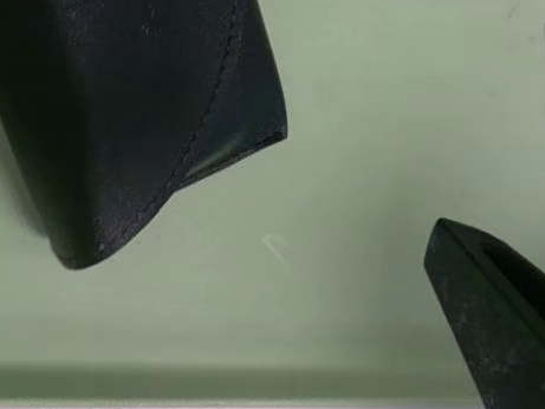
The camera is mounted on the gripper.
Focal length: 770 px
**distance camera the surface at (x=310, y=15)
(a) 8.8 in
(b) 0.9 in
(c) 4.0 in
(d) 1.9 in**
a

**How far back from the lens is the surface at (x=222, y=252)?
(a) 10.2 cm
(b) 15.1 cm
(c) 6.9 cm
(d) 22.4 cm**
d

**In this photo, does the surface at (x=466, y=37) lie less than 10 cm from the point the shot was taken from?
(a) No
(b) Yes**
a

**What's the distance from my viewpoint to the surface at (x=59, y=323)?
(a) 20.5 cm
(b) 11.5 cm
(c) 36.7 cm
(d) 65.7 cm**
a

